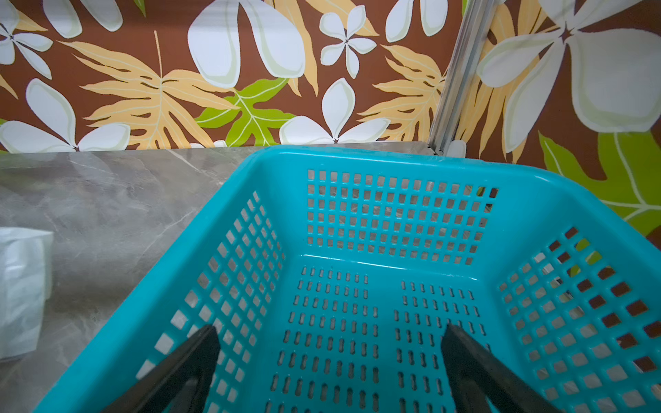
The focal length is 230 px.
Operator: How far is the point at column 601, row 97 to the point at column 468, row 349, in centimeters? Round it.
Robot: approximately 32 centimeters
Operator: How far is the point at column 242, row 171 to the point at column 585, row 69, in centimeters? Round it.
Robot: approximately 37 centimeters
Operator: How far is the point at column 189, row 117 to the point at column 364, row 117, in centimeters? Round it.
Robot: approximately 34 centimeters
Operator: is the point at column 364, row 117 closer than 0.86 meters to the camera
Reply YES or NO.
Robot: YES
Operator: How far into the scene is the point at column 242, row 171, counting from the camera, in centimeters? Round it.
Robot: approximately 18 centimeters
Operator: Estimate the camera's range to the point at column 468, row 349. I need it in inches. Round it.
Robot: approximately 3 inches
